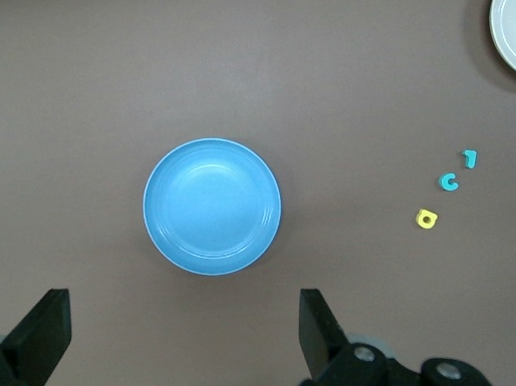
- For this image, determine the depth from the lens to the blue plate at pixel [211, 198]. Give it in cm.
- Around 57.2 cm
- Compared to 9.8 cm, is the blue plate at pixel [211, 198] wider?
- Yep
